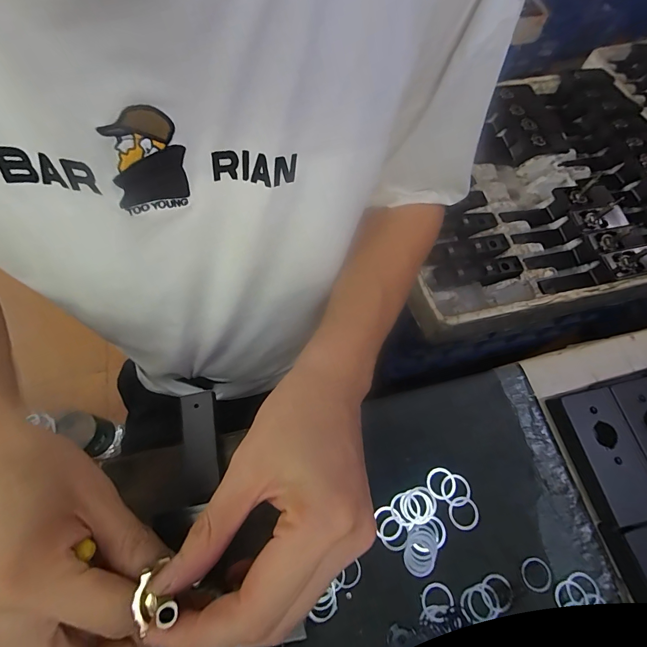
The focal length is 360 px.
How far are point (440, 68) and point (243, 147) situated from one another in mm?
128

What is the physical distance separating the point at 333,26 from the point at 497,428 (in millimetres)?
330

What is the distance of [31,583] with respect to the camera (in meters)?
0.155

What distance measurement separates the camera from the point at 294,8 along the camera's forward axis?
0.528 feet

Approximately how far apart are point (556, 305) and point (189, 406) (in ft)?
1.788

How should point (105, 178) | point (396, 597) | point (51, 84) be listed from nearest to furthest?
point (51, 84)
point (105, 178)
point (396, 597)

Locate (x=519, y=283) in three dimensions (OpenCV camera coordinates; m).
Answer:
(0.317, -0.065, 0.579)

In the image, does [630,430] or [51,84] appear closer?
[51,84]

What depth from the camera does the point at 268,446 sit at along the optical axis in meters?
0.188

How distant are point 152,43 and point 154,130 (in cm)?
3.8

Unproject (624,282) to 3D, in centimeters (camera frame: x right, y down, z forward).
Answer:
(46.3, -6.4, 55.2)

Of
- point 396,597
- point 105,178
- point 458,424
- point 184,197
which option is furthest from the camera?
point 458,424

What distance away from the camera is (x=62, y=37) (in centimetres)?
14.3

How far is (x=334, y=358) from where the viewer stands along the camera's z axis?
21.8 cm

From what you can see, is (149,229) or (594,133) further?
(594,133)

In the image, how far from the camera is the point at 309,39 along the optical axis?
0.560ft

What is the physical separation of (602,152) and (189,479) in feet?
2.967

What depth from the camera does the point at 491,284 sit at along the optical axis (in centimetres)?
58.7

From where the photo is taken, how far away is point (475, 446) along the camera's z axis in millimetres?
328

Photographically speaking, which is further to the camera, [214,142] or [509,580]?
[509,580]

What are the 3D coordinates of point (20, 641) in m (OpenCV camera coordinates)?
(-0.137, 0.144, 0.162)

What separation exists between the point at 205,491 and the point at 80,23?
0.925 ft

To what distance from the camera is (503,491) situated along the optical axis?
12.42 inches
